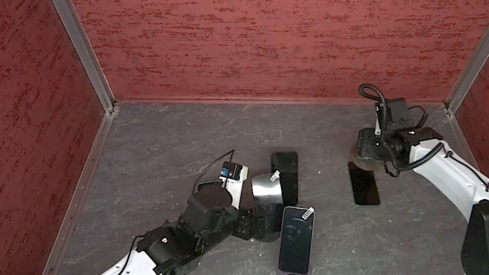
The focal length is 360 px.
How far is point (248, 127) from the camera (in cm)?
117.0
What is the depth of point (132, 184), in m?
1.033
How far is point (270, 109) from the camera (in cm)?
122.0
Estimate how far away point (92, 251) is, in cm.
90.7
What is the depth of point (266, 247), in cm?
90.8
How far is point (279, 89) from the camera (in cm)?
122.2
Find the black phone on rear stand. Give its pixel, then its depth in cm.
(288, 163), 93.8 cm
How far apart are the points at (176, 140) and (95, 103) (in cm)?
31.7
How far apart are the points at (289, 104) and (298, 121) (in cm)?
8.1
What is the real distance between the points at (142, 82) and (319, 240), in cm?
76.6
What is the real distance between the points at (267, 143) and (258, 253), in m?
0.355
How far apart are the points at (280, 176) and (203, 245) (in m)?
0.332
